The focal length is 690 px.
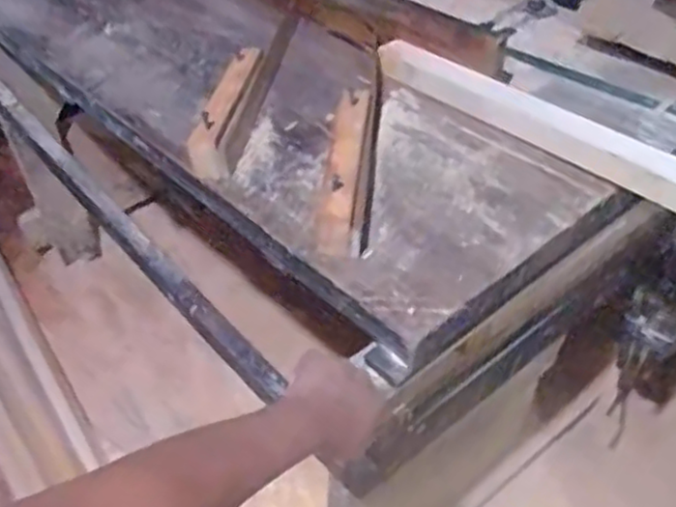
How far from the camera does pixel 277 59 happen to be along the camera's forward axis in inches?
41.72

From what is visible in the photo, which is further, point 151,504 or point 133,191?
point 133,191

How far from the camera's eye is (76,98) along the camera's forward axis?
1136mm

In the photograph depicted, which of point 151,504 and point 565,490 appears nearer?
point 151,504

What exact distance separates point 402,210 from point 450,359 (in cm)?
17.8

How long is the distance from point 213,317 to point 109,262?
896mm

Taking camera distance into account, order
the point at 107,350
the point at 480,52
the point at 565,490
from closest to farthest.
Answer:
the point at 480,52 < the point at 565,490 < the point at 107,350

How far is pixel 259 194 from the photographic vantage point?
2.731ft

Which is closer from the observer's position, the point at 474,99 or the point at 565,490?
the point at 474,99

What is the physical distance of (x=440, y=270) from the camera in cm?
72.5

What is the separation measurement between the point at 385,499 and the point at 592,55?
0.750m

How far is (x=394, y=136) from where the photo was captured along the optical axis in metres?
0.899

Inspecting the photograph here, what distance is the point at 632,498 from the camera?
1436 millimetres

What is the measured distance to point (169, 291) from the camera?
972mm

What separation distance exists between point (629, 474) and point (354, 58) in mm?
1060

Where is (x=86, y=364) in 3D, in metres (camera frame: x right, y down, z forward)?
(-0.604, 0.268, 1.633)

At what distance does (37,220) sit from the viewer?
1.652 m

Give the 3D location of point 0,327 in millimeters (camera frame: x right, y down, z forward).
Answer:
(-859, 190, 1733)

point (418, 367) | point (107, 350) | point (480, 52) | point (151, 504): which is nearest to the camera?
point (151, 504)

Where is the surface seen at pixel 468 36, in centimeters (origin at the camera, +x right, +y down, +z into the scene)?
(17.2, -28.6, 93.5)

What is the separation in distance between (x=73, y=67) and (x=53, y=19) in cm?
38.5

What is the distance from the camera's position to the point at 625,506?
1424 millimetres

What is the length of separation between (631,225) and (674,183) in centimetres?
12.2
